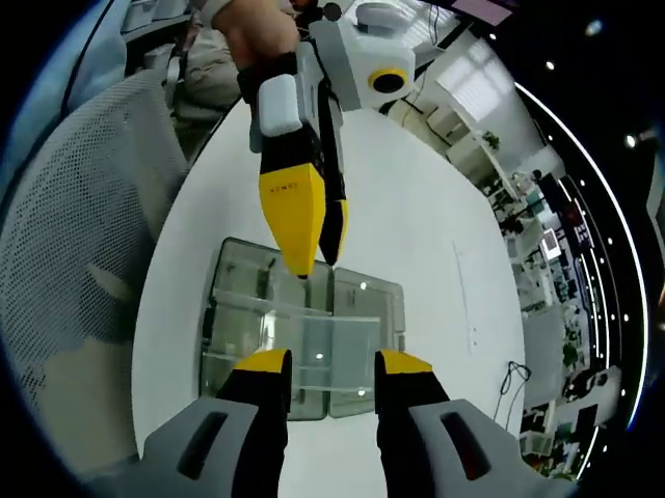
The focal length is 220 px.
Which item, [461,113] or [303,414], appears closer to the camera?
[303,414]

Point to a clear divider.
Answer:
[325, 352]

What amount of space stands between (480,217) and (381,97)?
822mm

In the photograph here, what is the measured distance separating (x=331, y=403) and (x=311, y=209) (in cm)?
19.0

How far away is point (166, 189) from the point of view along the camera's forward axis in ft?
0.68

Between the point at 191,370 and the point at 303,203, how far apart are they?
197 mm

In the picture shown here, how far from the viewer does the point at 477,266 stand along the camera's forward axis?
538 millimetres

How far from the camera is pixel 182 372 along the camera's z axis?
15.2 centimetres

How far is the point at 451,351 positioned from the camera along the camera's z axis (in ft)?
1.14

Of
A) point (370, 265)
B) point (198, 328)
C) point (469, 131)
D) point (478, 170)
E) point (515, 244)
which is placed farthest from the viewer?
point (469, 131)

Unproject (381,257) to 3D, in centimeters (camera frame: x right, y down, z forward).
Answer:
(7.7, 0.7, 34.3)

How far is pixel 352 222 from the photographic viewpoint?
341mm

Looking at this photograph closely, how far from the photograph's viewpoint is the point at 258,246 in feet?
0.66

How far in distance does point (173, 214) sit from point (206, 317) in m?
0.14

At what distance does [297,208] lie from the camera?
9.0 centimetres

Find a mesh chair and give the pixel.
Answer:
(72, 208)

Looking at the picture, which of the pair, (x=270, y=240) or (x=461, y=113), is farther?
(x=461, y=113)

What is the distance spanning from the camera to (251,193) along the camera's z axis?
271 mm

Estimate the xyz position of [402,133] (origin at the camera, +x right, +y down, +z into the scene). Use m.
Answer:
(0.236, -0.410, 0.642)
